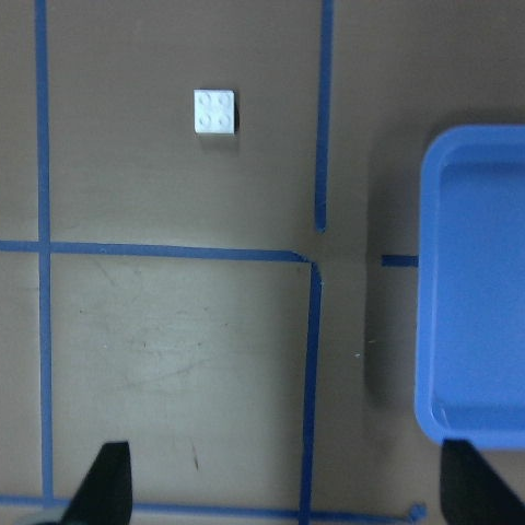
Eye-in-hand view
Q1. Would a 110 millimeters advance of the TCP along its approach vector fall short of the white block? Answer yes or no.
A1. Yes

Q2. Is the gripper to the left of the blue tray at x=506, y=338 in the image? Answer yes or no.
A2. Yes

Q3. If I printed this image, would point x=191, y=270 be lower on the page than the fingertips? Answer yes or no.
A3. No

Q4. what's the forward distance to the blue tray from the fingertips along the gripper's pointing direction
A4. Approximately 281 millimeters

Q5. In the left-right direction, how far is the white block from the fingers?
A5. Left: 40 millimeters

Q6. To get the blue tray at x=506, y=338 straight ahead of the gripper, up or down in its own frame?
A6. Down

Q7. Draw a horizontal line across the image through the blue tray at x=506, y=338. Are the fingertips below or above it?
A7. Below

